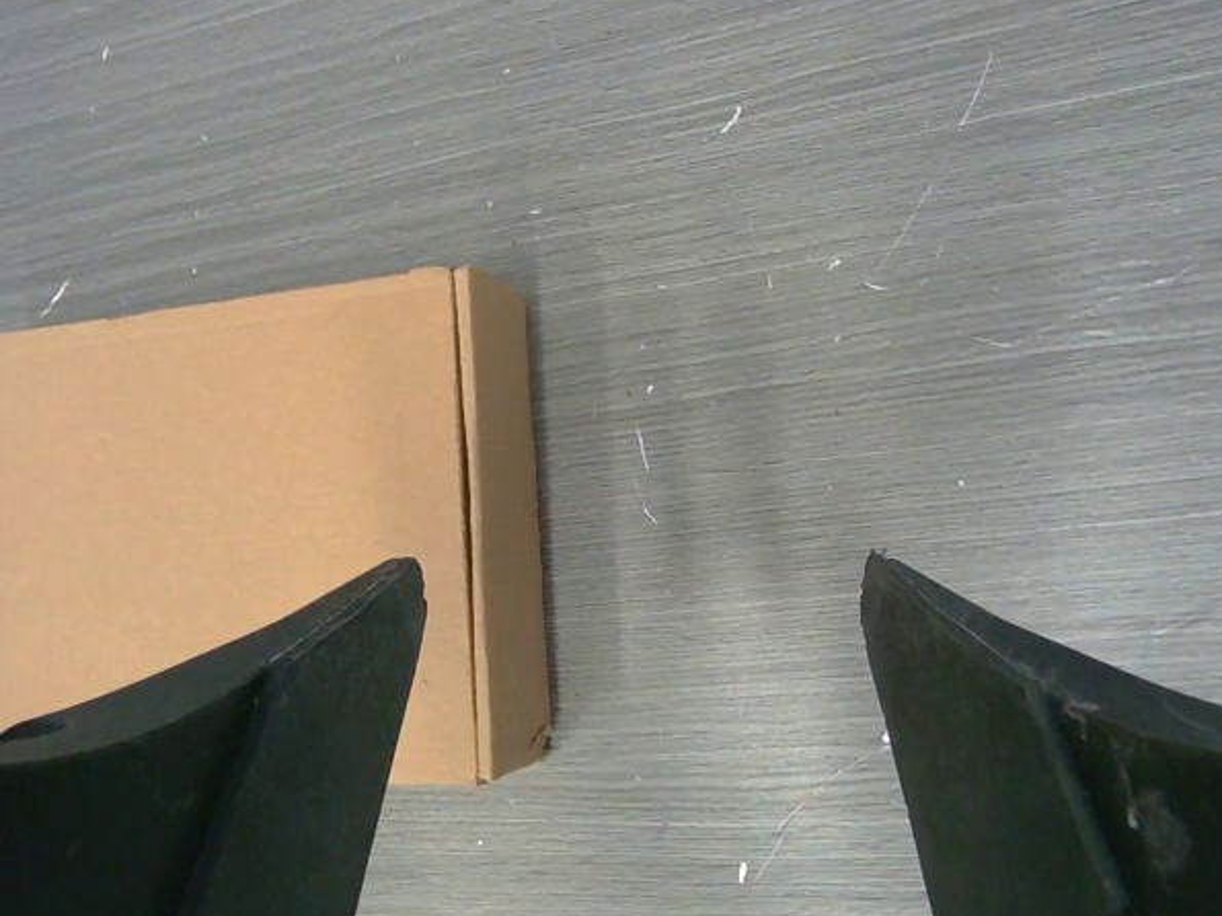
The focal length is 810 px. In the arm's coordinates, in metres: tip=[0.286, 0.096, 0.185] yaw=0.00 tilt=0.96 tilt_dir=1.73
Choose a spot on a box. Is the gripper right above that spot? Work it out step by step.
Box: at (370, 528)
Going straight down, the gripper lands at: (745, 551)
Error right in the image ≈ -0.124 m
Error up in the image ≈ 0.010 m
Image right, in the arm's axes = (cos(yaw), sin(yaw)) = (cos(0.00), sin(0.00)) = (1.000, 0.000)
Image up, in the arm's axes = (-sin(yaw), cos(yaw)) = (0.000, 1.000)
Move = error right × image right + error up × image up = -0.124 × (1.000, 0.000) + 0.010 × (0.000, 1.000) = (-0.124, 0.010) m
New position = tip + move = (0.286, 0.096) + (-0.124, 0.010) = (0.162, 0.106) m
Length of the move = √((-0.124)² + 0.010²) = 0.124 m
Lined up (within 0.02 m)? 0.124 ≥ 0.02, so no
